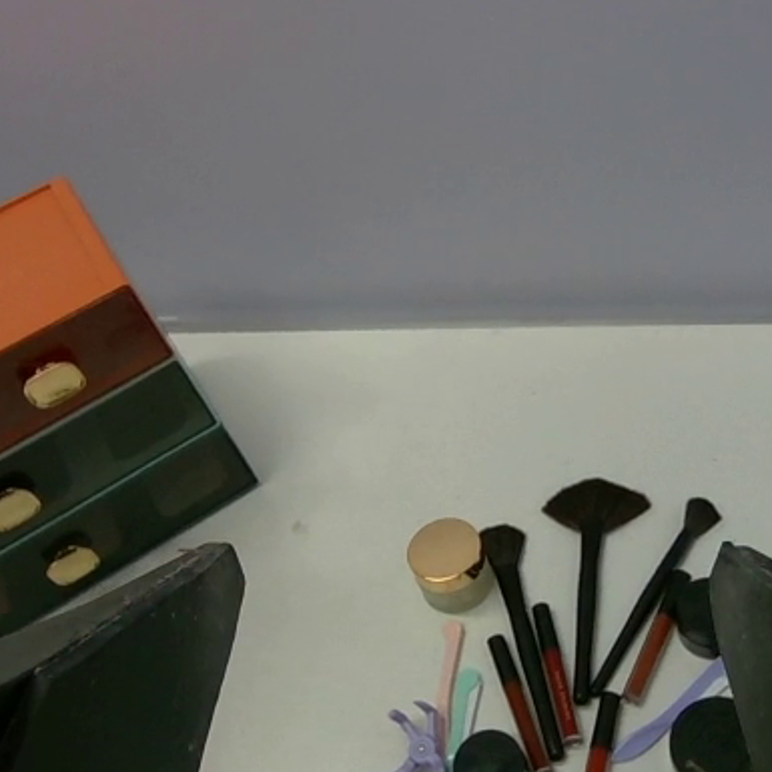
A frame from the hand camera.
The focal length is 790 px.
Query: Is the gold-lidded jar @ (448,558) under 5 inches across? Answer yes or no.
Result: yes
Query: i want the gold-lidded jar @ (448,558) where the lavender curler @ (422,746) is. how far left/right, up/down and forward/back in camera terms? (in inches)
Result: left by 0.6 inches, then down by 4.7 inches, then back by 1.8 inches
